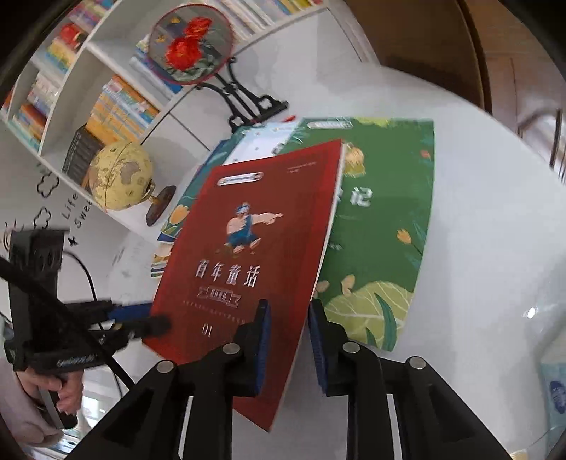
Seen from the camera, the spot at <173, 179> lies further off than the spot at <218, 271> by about 427 mm.
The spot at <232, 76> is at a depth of 331 mm.
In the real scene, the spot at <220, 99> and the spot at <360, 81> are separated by 337 mm, point to point.
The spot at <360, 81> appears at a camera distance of 295 mm.
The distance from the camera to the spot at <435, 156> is 144 mm.
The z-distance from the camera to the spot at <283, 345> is 117 mm.
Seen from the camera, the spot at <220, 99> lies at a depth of 434 mm.
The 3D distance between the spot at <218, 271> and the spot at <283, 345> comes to 83 mm.
